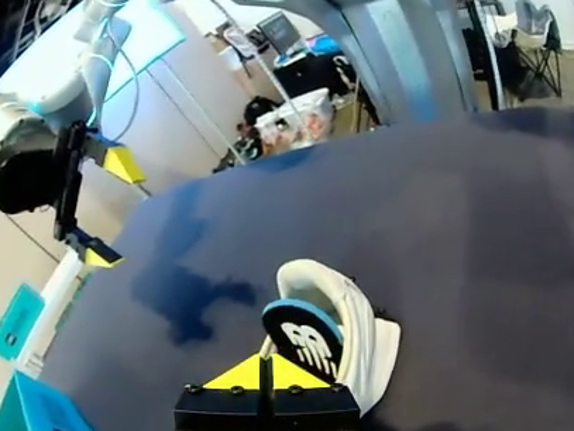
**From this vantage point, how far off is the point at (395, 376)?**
Somewhere near 22.1 centimetres.

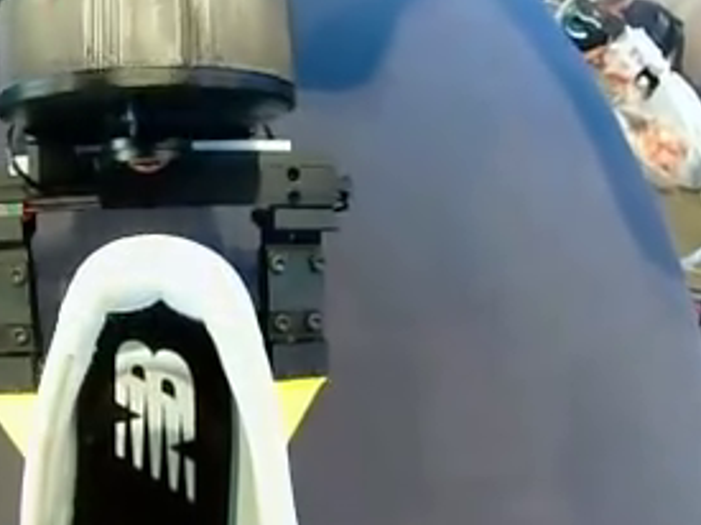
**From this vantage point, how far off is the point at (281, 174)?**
Somewhere near 16.6 centimetres.

